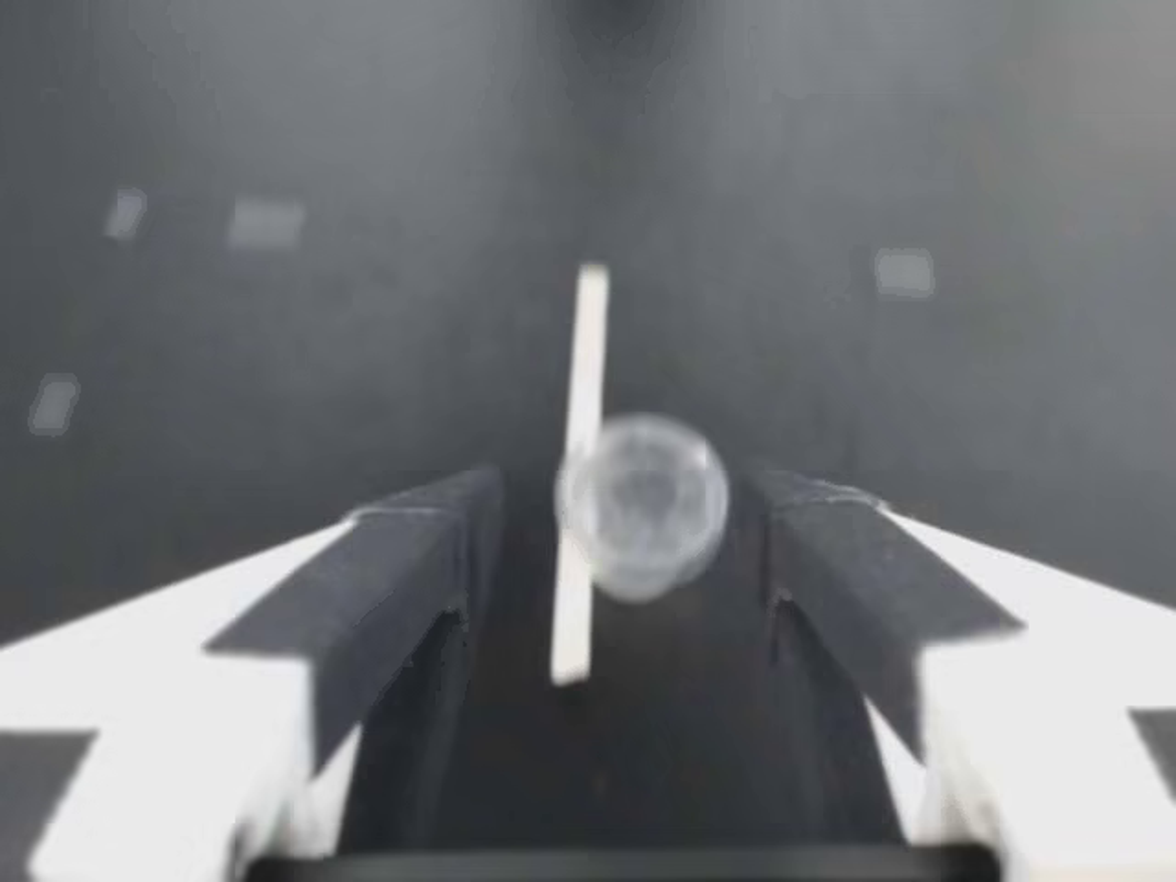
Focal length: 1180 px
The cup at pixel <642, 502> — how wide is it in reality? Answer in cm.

Approximately 4.4 centimetres

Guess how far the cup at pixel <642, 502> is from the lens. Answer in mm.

Approximately 313 millimetres

